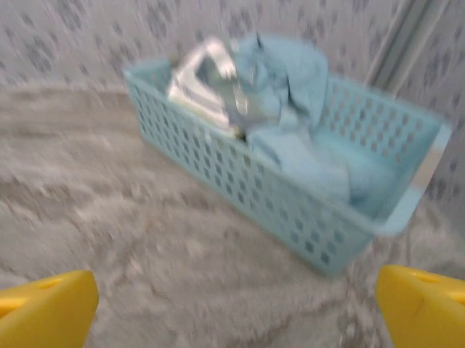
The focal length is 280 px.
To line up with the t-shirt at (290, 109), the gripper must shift right.
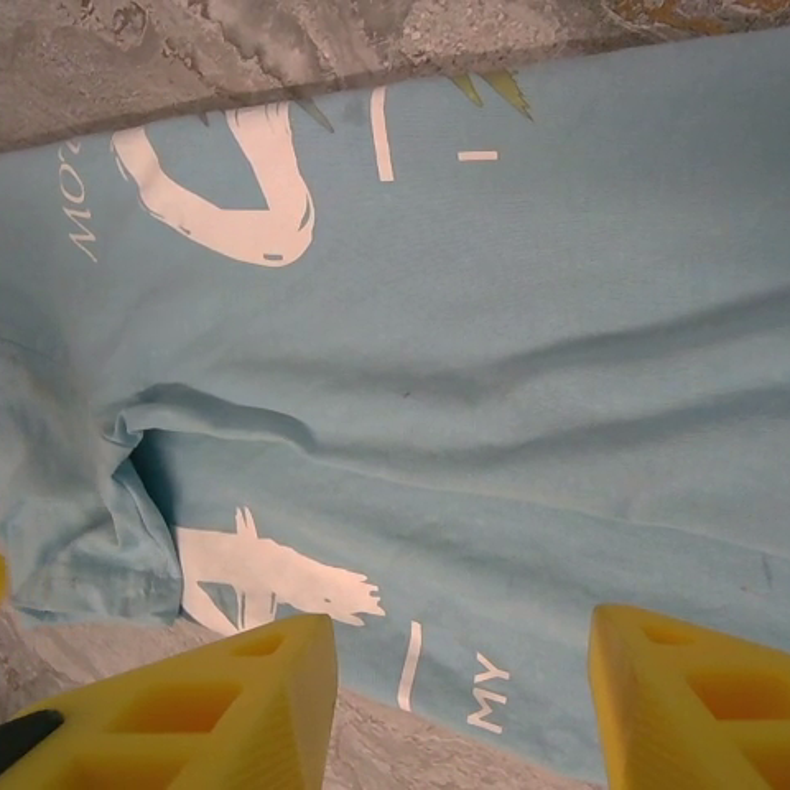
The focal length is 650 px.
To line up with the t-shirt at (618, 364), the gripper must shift right.
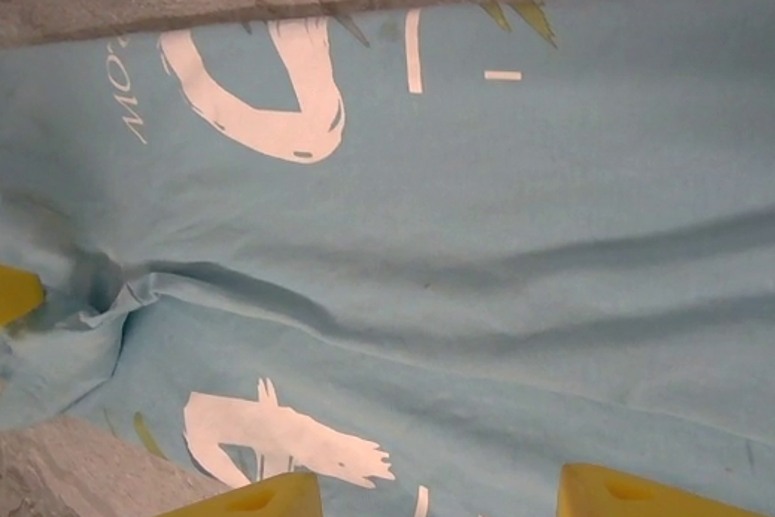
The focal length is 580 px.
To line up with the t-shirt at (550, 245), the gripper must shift right.
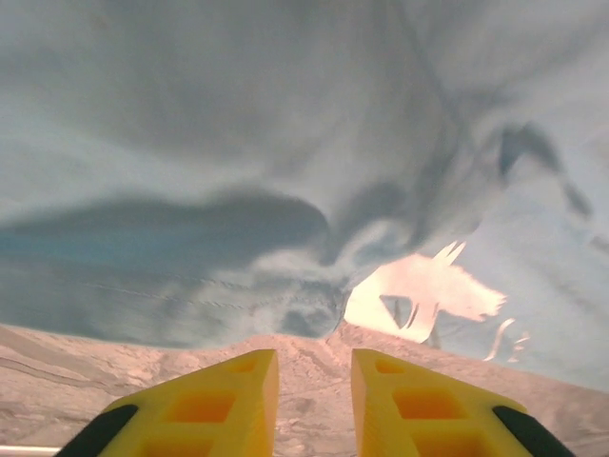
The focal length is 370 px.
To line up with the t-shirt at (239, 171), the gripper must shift left.
